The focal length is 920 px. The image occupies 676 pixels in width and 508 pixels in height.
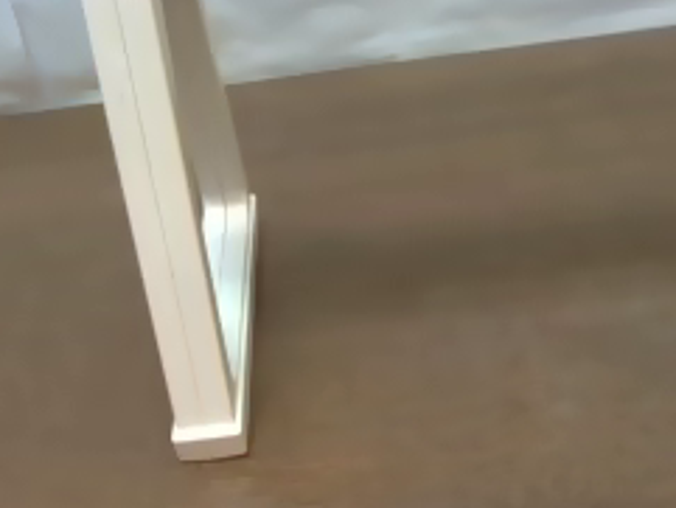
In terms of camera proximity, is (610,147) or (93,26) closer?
(93,26)

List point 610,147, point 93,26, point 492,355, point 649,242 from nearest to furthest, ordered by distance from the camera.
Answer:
1. point 93,26
2. point 492,355
3. point 649,242
4. point 610,147

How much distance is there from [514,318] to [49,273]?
22.7 cm

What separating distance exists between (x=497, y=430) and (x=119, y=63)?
17.8 cm

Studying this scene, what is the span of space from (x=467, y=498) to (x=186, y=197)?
13.4 centimetres

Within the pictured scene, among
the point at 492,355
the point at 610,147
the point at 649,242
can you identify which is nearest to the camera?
the point at 492,355

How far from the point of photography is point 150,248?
30.2 centimetres

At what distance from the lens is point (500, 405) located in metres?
0.337

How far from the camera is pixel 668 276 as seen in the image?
38.8 centimetres

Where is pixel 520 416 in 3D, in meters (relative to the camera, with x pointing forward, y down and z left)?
(0.330, 0.059, -0.065)

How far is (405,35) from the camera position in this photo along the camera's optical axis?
0.613 meters

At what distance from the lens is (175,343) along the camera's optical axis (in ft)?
1.030

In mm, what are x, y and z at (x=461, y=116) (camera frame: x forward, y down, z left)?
(539, -77, -69)

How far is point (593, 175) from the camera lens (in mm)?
466

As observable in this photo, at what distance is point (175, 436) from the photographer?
0.325 metres

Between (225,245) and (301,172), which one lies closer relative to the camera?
(225,245)

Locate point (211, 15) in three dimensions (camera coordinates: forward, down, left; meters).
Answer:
(0.603, -0.151, 0.082)

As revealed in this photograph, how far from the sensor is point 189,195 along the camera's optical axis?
0.978ft

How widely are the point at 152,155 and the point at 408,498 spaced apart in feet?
0.458

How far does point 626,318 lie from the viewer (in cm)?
36.9

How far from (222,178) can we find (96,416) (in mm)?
134

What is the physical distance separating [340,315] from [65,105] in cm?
32.3
